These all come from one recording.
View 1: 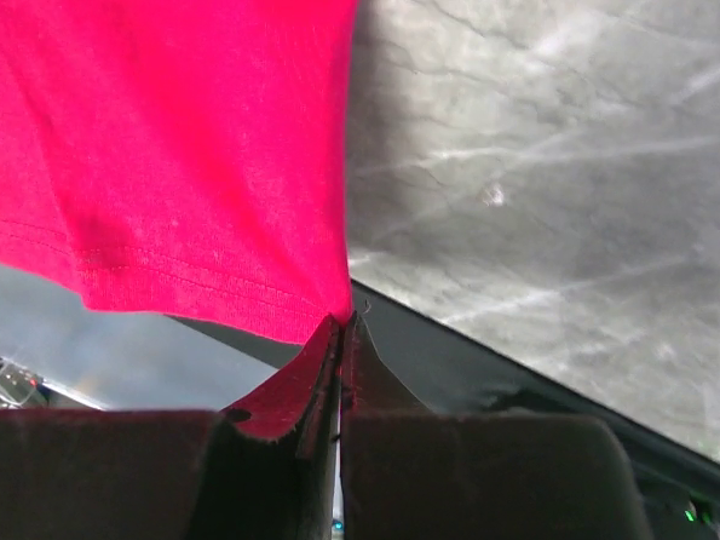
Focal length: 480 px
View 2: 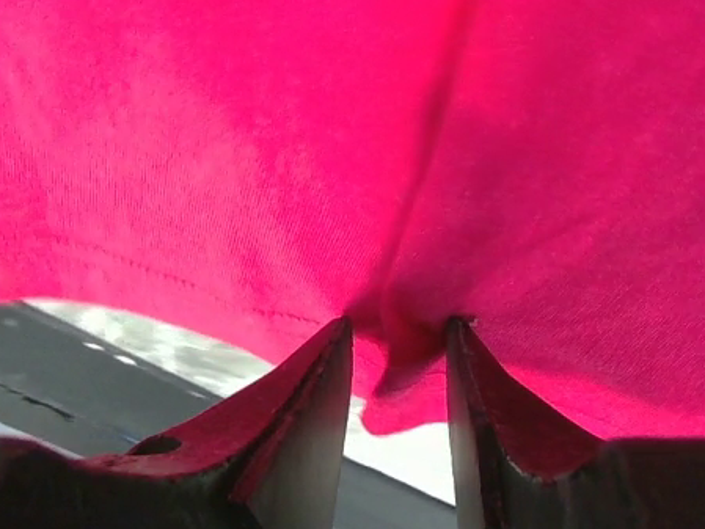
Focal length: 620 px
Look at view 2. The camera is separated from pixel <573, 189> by 5.1 inches.
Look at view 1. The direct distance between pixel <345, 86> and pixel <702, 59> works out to 3.1 inches.
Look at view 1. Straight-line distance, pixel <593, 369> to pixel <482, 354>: 1.8 inches.
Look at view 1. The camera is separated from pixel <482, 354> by 8.2 inches.
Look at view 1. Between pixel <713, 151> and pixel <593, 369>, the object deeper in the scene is pixel <593, 369>.
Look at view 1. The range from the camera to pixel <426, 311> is 7.9 inches.
